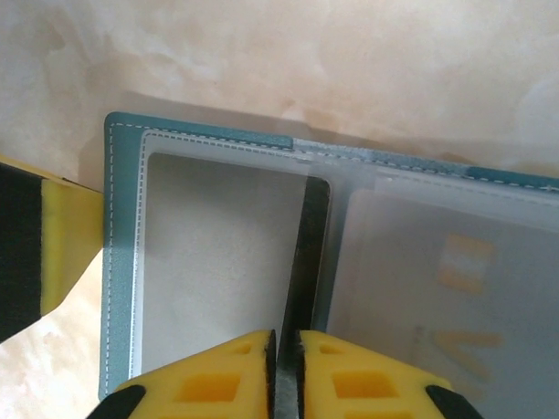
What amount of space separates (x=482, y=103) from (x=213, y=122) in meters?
0.071

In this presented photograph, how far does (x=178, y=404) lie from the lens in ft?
0.193

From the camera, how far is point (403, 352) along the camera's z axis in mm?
91

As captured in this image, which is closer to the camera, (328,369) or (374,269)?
(328,369)

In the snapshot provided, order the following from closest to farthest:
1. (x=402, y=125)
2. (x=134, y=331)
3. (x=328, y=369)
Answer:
(x=328, y=369) → (x=402, y=125) → (x=134, y=331)

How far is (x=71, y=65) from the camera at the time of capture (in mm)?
118

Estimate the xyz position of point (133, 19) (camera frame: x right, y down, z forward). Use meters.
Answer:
(-0.044, -0.057, 0.108)

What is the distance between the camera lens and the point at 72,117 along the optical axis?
122 mm

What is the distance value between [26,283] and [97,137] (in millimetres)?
55

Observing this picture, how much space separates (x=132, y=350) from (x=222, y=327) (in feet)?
0.124

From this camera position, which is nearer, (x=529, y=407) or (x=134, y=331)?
(x=529, y=407)

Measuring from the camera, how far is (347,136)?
0.094 metres

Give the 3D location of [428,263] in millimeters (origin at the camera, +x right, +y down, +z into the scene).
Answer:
(36, 13, 86)

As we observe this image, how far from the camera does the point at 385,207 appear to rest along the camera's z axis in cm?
8.7

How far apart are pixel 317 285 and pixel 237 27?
73 millimetres

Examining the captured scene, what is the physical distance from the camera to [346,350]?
76mm

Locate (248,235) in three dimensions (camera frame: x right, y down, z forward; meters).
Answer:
(-0.008, 0.007, 0.099)

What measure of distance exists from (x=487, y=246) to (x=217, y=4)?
94mm

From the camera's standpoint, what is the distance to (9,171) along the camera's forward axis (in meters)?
0.075

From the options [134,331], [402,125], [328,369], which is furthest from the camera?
[134,331]

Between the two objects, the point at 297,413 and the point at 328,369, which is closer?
the point at 328,369

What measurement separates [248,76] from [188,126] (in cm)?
2.2

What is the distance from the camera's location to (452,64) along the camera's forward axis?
0.274 ft
